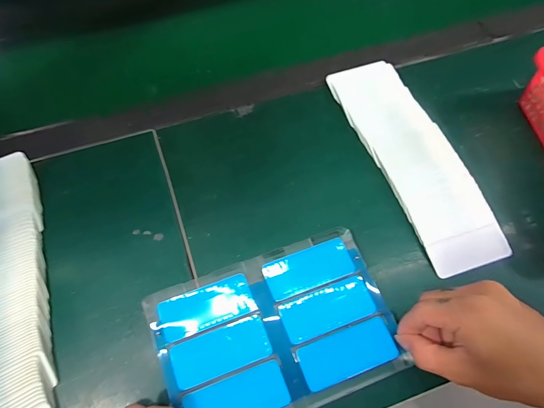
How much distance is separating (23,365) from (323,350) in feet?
0.832

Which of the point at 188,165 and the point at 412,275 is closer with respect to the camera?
the point at 412,275

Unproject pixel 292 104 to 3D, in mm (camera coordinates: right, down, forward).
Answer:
(24, -116, 399)

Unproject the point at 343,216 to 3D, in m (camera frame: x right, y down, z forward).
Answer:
(0.073, 0.013, 0.347)

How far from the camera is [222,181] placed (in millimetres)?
365

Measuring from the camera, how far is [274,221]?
1.134ft

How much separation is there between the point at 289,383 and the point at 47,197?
30.8cm

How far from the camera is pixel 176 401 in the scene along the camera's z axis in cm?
24.9

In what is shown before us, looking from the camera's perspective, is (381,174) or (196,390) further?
(381,174)

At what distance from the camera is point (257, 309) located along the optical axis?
0.926ft

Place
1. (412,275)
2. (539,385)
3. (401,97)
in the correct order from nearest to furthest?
1. (539,385)
2. (412,275)
3. (401,97)

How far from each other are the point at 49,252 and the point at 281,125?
0.281 m

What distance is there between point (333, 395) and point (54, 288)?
272mm

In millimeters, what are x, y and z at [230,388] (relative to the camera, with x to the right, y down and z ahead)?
(-34, 152, 259)

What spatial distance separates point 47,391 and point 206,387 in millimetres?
134

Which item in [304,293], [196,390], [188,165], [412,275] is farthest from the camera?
[188,165]

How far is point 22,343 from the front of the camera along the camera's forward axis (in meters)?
0.263

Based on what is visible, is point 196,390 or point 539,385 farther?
point 196,390

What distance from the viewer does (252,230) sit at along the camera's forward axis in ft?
1.116

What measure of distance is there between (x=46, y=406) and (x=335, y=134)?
37.9cm

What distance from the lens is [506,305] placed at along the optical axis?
0.228 meters

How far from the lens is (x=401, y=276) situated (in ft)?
1.055

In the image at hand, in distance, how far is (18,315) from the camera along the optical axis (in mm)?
276
